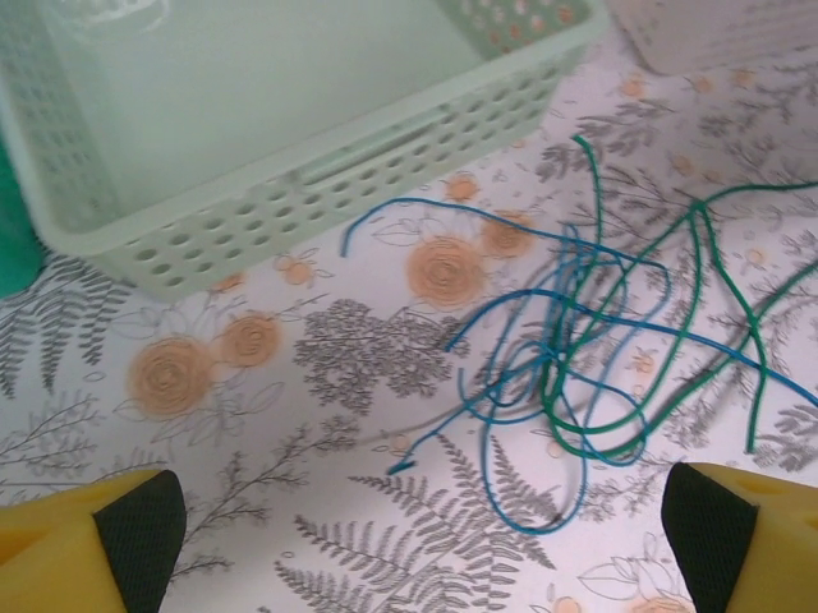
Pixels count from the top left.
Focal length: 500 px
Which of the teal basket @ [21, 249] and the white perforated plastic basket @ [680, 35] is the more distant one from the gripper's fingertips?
The white perforated plastic basket.

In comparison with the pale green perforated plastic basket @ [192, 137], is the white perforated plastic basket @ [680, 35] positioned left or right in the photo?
Right.

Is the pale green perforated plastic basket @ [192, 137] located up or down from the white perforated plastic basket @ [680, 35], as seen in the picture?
Down.

